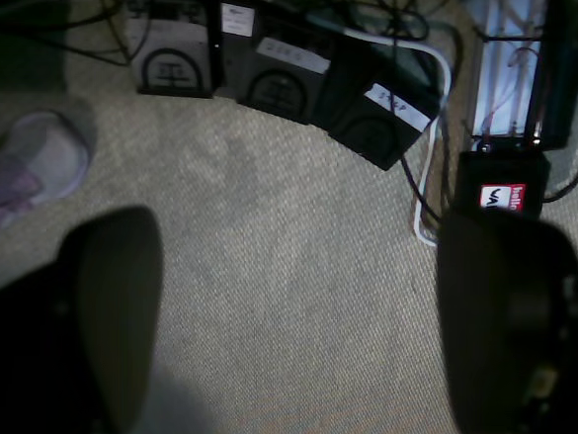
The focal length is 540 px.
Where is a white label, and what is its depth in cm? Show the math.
Pixel: (375, 94)
Endpoints: (370, 89), (426, 125)
Size in pixels = √((426 − 370)² + (125 − 89)²) = 67 px
True size ≈ 8.1 cm
Depth = focal length × true size ÷ size in pixels = 540 × 8.1 ÷ 67 = 65.3 cm
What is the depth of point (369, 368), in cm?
92.0
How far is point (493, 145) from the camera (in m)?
0.632
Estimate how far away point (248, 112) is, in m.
0.682
